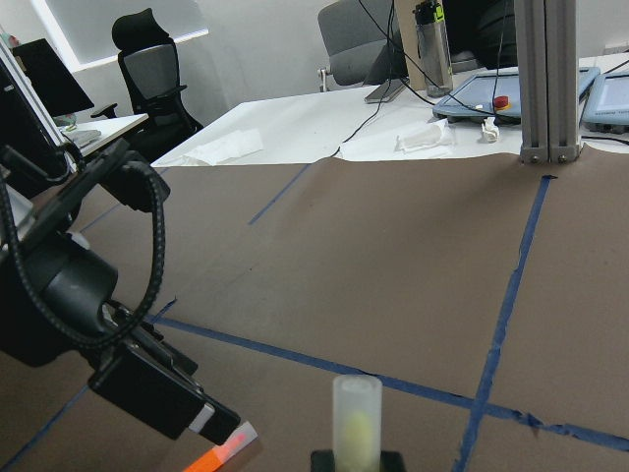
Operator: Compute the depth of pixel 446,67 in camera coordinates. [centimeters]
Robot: approx. 117.8 cm
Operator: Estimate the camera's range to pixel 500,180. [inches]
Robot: approx. 23.7 in
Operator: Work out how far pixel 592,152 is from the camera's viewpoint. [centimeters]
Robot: approx. 58.1 cm
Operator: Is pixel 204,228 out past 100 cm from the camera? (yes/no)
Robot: no
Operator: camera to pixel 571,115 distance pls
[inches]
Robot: approx. 21.5 in
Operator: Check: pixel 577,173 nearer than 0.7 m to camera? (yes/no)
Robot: yes
